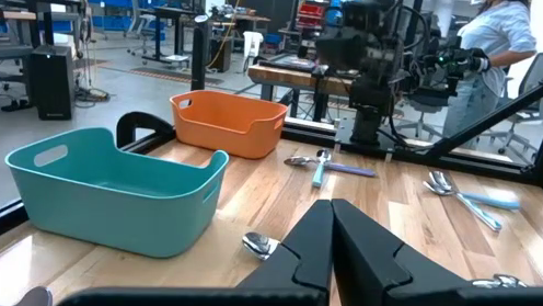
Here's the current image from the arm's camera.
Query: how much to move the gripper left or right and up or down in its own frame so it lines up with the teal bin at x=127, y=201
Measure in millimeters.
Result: Left: 175 mm and down: 100 mm.
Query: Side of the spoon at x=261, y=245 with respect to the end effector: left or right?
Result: Left.
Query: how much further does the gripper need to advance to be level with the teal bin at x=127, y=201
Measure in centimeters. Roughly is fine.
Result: 20 cm.
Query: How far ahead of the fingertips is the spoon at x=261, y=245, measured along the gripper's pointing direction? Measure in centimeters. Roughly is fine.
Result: 23 cm.
